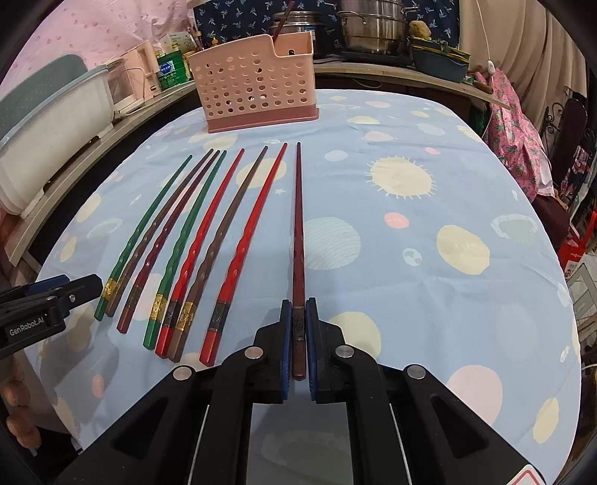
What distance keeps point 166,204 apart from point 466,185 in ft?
1.018

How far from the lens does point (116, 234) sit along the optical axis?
0.199m

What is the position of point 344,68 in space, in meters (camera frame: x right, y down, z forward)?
(0.133, -0.551, 0.532)

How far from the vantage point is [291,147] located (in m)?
0.248

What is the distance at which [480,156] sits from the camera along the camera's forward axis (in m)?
0.219

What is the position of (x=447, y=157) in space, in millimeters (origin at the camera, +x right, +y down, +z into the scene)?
(172, -108, 214)

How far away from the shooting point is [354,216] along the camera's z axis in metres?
0.170

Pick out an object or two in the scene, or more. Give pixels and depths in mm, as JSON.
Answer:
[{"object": "pink holder", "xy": [258, 86], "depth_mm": 266}, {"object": "tablecloth", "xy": [428, 261], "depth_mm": 138}, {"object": "dark maroon chopstick", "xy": [298, 238], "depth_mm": 161}]

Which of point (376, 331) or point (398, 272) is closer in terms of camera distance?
point (376, 331)

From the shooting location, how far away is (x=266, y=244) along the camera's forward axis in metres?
0.163

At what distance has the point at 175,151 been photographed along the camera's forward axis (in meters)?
0.306

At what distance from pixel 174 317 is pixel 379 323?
0.127 meters

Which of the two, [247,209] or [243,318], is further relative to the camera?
[247,209]

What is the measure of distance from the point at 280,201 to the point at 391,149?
0.145m

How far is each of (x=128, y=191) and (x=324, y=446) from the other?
0.358 metres

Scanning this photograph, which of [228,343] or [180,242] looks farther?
[180,242]

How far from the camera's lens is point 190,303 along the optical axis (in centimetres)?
13.5

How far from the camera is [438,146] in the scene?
0.757 ft
